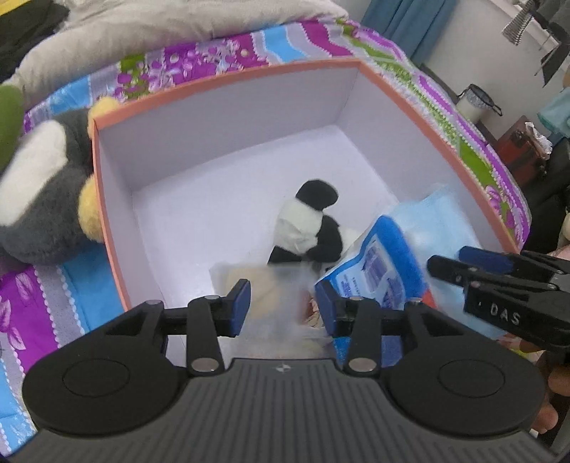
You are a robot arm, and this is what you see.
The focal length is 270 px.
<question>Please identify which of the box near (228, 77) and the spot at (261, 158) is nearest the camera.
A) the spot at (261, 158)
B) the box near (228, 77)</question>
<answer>B</answer>
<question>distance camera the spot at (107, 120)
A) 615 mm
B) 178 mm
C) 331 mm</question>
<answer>B</answer>
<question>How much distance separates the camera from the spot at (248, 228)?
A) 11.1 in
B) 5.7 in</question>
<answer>A</answer>
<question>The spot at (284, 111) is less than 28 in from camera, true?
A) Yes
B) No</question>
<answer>A</answer>
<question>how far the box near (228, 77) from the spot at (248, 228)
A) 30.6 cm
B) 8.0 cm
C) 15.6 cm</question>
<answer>C</answer>
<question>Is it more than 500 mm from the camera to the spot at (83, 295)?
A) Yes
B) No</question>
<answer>B</answer>
